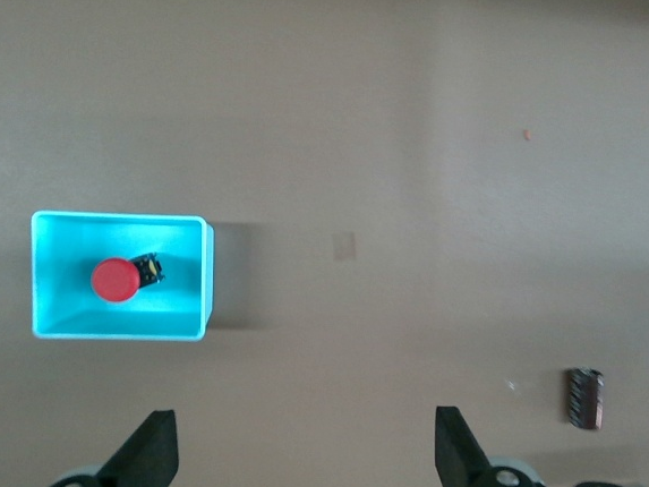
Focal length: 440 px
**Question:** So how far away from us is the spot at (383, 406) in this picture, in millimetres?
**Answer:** It's about 477 mm away.

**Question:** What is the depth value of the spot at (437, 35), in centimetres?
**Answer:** Looks like 45.2 cm.

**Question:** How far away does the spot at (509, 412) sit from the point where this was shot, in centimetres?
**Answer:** Close to 48.7 cm.

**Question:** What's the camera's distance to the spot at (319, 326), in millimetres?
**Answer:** It's about 467 mm away.

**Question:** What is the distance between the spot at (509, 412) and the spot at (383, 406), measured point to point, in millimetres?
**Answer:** Looks like 146 mm.

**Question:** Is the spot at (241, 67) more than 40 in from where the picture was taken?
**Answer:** no

